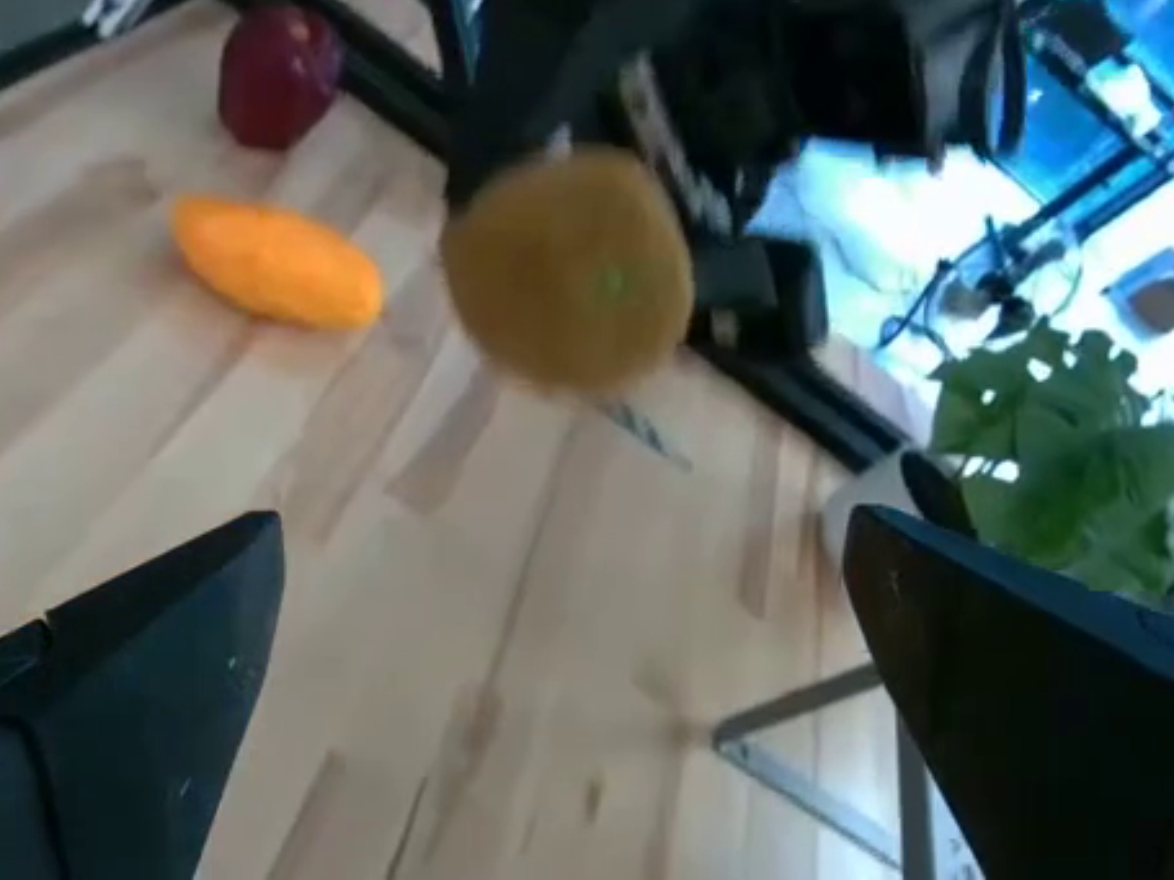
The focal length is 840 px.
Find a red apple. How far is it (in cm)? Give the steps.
Position in the image: (279, 78)
Edges: (261, 147), (296, 7)
Span in pixels = √((296 - 261)² + (147 - 7)²) = 144 px
Real span ≈ 8.2 cm
Distance = focal length · real span / span in pixels = 840 · 8.2 / 144 = 47.8 cm
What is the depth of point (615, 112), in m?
0.255
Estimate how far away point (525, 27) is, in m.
0.221
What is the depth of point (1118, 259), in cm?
336.1
